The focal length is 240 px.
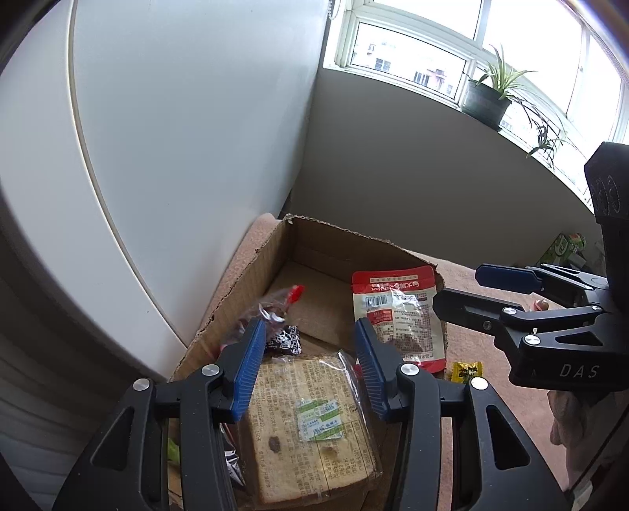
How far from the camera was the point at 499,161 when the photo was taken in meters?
0.52

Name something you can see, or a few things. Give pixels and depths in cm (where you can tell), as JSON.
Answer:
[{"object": "clear red-ended packet", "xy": [271, 311]}, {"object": "small dark sachet", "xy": [285, 340], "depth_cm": 19.8}, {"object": "red pouch", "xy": [397, 318], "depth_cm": 18.0}, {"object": "wrapped cake slab", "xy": [311, 429], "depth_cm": 13.0}]

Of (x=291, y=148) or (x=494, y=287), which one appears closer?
(x=494, y=287)

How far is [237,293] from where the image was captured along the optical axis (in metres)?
0.17

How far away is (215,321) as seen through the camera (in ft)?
0.51

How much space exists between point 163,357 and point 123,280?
0.246 feet

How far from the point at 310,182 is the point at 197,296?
58.9 cm

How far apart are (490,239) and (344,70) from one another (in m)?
0.75

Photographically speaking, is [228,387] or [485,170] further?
[485,170]

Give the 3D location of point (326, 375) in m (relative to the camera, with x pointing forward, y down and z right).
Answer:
(0.157, 0.080, 0.011)

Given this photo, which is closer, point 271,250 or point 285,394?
point 285,394

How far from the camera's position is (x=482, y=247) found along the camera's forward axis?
75.0 centimetres

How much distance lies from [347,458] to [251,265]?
15.8 centimetres

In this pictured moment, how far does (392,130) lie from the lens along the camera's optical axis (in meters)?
0.55

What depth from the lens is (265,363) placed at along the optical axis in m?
0.16

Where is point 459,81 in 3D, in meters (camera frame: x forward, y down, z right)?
(0.490, -0.565, 0.466)

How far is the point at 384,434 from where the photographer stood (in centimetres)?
15.9

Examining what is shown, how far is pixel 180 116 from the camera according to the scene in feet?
0.36
